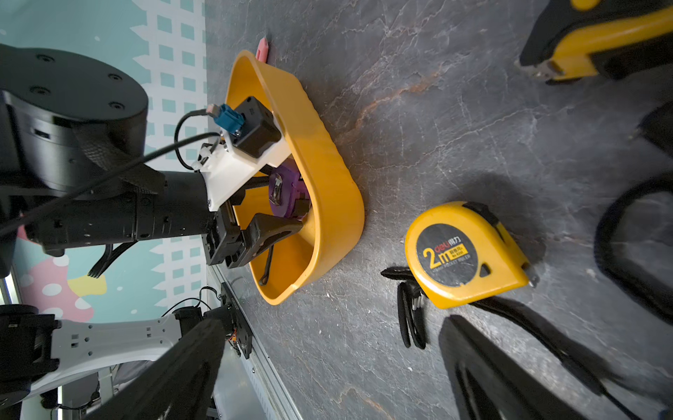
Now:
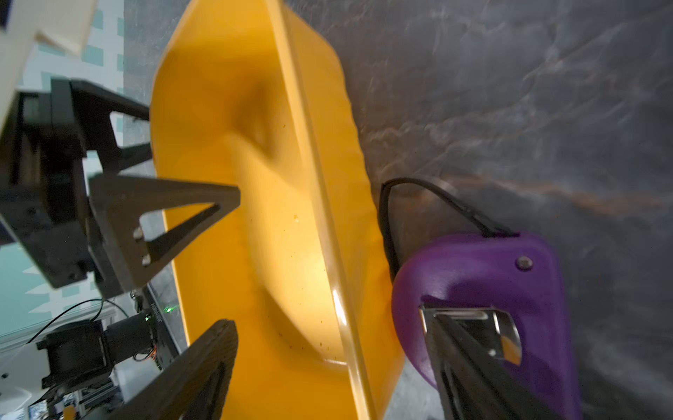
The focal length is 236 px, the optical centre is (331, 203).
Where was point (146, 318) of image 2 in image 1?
[228, 308]
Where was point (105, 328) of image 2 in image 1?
[203, 313]
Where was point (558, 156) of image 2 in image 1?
[403, 76]
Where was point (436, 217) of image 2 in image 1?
[366, 136]
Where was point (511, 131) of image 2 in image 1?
[384, 73]
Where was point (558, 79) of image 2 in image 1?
[394, 40]
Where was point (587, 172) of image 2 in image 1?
[415, 77]
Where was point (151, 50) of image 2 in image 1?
hidden
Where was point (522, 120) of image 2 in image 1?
[387, 66]
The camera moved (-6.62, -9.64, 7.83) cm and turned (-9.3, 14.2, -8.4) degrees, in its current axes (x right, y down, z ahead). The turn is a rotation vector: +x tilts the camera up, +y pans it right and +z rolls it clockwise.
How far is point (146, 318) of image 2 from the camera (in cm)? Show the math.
Same point in image 1: (228, 308)
Lens distortion: small, but non-square pixels can throw off triangulation
Depth: about 43.3 cm
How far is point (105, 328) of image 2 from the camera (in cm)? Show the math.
Same point in image 1: (203, 313)
Lens distortion: small, but non-square pixels can throw off triangulation
Depth: about 39.5 cm
